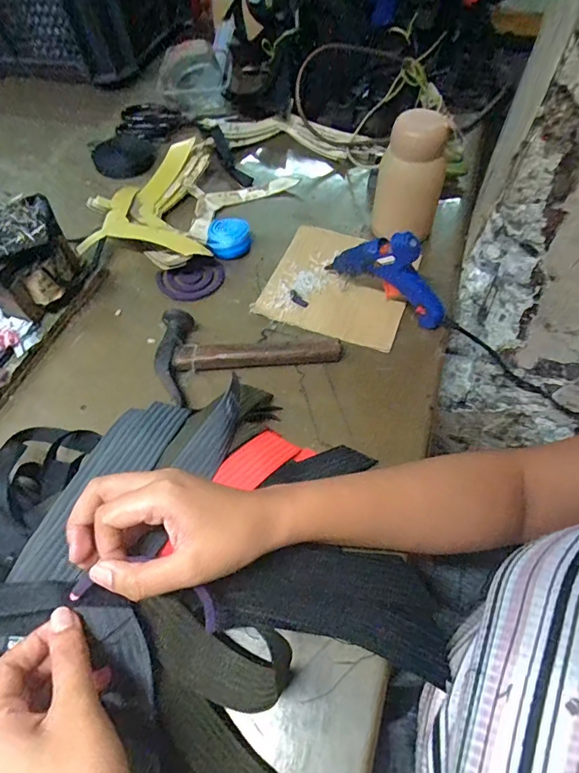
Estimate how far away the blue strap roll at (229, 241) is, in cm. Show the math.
Edge pixels: (206, 239), (252, 239)
Real size ≈ 5.6 cm
Apparent size = 252 − 206 = 46 px
Focal length ≈ 450 px
Depth = focal length × real size / apparent size = 450 × 5.6 / 46 = 54.8 cm
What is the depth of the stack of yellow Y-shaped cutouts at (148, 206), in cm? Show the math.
Edge pixels: (76, 250), (210, 250)
Real size ≈ 17.5 cm
Apparent size = 210 − 76 = 134 px
Depth = focal length × real size / apparent size = 450 × 17.5 / 134 = 58.8 cm
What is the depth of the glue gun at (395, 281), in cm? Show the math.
Edge pixels: (336, 255), (446, 323)
Real size ≈ 13.4 cm
Apparent size = √((446 − 336)² + (323 − 255)²) = 129 px
Depth = focal length × real size / apparent size = 450 × 13.4 / 129 = 46.7 cm
